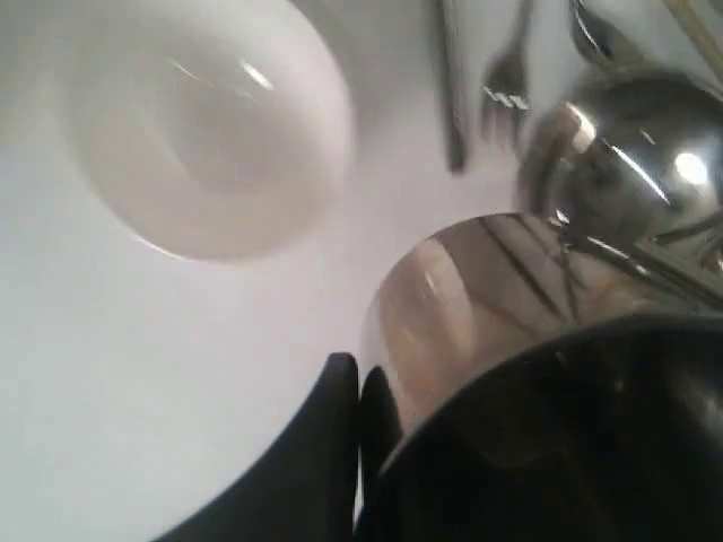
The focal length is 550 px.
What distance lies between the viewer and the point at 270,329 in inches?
10.97

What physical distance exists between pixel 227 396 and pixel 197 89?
0.497ft

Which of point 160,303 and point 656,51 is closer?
point 160,303

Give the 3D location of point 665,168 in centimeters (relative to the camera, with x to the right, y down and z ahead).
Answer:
(13.8, -3.5, 25.3)

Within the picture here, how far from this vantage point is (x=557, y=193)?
25.9 centimetres

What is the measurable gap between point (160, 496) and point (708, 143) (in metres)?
0.302

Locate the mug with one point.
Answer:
[475, 306]

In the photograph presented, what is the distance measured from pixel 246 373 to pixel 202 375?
0.021 meters

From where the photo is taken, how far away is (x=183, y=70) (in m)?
0.271

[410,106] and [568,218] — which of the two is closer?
[568,218]

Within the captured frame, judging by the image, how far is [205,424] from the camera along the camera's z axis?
0.903 feet

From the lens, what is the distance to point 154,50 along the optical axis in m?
0.269

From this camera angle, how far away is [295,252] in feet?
0.919

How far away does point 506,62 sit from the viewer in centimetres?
29.2

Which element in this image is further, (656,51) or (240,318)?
(656,51)

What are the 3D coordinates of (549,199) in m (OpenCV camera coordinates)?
(0.089, -0.022, 0.262)

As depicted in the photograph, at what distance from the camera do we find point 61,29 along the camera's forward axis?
26.3 centimetres

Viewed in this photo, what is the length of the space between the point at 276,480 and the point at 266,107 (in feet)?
0.755
